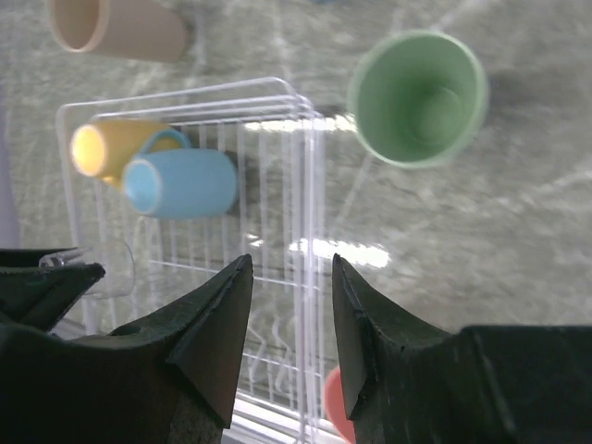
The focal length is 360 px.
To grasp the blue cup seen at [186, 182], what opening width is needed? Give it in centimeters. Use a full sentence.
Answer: To fit around the blue cup seen at [186, 182], the fingers should spread 12.0 centimeters.
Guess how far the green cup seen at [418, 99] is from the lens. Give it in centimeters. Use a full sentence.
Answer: The camera sees the green cup seen at [418, 99] at a depth of 35.2 centimeters.
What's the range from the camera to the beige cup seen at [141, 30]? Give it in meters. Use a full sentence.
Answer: The z-distance from the camera to the beige cup seen at [141, 30] is 0.389 meters.
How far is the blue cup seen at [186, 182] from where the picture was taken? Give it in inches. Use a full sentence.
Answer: The blue cup seen at [186, 182] sits 14.8 inches from the camera.
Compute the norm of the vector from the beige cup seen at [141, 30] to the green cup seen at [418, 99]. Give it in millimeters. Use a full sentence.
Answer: The real-world distance between the beige cup seen at [141, 30] and the green cup seen at [418, 99] is approximately 303 millimeters.
